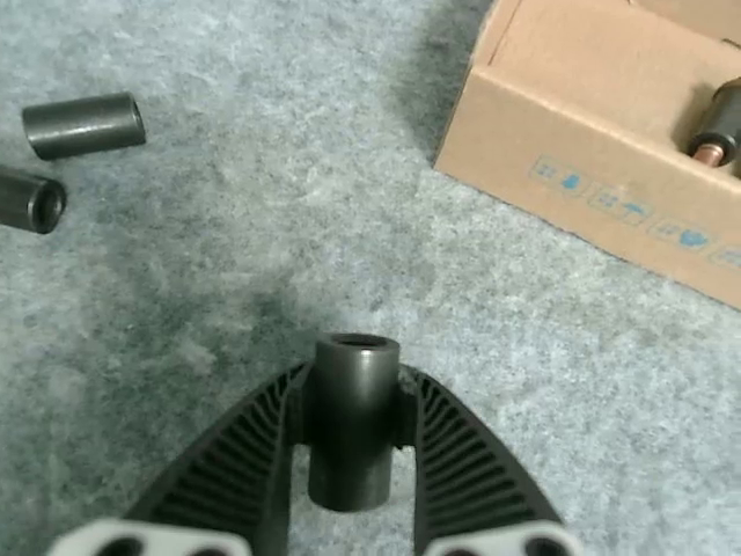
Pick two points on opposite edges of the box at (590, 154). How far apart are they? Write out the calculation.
Actual size ≈ 7.9 cm
Opposite edges: (439, 154), (683, 154)
Size in pixels = 683 − 439 = 244 px
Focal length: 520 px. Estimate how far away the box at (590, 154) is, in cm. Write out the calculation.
Depth = focal length × actual size / size in pixels = 520 × 7.9 / 244 = 16.8 cm
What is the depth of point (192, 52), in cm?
20.8
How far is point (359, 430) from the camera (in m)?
0.114
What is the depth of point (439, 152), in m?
0.196
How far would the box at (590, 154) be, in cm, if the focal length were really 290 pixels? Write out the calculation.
Depth = focal length × actual size / size in pixels = 290 × 7.9 / 244 = 9.4 cm
